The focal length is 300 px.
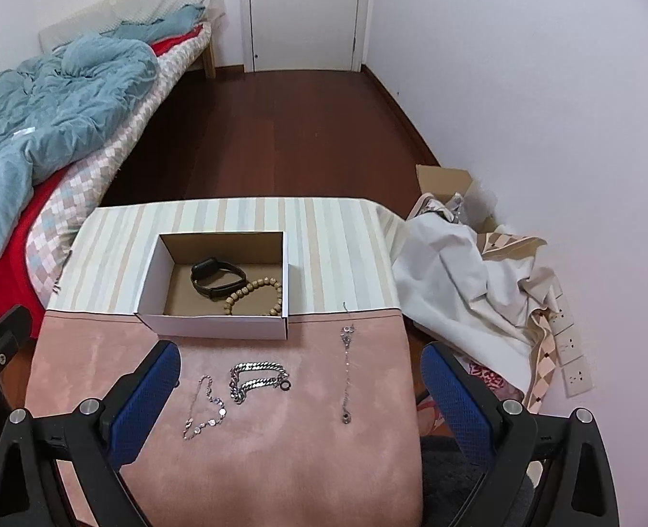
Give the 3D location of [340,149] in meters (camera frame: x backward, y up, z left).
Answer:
(-1.369, 0.554, -0.085)

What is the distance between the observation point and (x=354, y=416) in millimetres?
319

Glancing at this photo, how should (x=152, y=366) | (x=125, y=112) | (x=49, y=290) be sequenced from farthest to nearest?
(x=125, y=112), (x=49, y=290), (x=152, y=366)

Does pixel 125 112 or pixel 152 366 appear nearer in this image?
pixel 152 366

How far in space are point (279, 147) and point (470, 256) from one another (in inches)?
40.16

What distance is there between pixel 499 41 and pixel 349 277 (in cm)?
94.7

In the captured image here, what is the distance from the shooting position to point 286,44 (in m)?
1.801

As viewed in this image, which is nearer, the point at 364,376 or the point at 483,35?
the point at 364,376

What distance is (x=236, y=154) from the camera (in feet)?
4.193

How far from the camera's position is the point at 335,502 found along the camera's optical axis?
10.06 inches

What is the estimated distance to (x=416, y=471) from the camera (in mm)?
281

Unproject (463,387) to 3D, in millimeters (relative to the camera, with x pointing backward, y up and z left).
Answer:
(-79, -38, -44)

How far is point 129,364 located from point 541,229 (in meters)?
0.983

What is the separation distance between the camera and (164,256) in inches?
14.65

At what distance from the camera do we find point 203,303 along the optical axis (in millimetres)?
381

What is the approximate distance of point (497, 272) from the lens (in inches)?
26.50

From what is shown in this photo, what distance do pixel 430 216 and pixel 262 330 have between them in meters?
0.680
